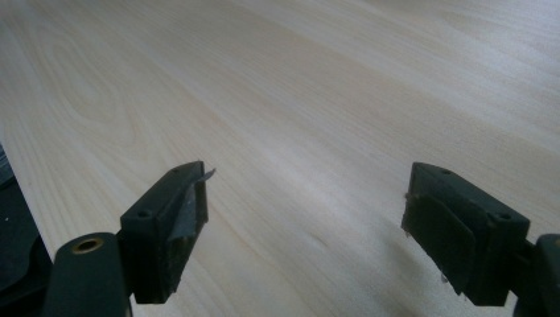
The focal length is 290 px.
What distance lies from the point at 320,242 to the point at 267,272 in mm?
26

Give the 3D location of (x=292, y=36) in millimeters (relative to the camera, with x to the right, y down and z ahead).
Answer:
(9, -84, 197)

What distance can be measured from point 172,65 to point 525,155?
21.2 centimetres

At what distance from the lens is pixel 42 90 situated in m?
0.21

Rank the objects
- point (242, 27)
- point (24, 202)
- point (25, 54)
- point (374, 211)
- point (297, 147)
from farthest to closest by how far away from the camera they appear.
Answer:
point (25, 54) > point (242, 27) > point (24, 202) > point (297, 147) > point (374, 211)

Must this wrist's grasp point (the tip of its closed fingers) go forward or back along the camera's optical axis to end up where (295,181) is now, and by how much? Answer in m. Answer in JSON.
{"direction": "forward", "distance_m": 0.029}

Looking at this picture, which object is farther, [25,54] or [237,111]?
[25,54]

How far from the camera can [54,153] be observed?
7.02 inches

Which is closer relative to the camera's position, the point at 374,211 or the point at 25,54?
the point at 374,211

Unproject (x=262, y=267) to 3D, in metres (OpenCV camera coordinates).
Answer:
(-0.007, 0.047, 0.123)

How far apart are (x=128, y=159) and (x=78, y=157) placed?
0.116 ft

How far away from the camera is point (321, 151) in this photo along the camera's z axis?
0.15 meters

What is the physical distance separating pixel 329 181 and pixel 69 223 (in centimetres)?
13.7

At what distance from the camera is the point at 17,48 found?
0.25 m

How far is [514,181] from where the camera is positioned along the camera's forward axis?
0.406 feet

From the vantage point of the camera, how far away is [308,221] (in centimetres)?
13.0

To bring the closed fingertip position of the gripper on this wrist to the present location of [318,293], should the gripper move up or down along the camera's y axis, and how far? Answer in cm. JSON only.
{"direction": "down", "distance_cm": 4.8}

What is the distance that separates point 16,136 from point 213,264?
0.17 meters

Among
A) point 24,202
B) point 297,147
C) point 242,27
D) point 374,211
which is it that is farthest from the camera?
point 242,27

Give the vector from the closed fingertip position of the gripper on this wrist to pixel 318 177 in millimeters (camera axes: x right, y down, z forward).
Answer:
(10, 3, 28)

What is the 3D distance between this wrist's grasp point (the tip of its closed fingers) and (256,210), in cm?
3.6

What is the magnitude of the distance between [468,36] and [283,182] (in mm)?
143

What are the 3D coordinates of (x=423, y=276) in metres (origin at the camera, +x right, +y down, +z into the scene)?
(0.056, 0.046, 0.111)

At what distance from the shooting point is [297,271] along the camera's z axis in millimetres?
120

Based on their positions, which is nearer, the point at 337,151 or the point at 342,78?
the point at 337,151

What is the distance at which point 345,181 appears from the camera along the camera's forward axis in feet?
0.45

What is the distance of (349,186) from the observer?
5.32 inches
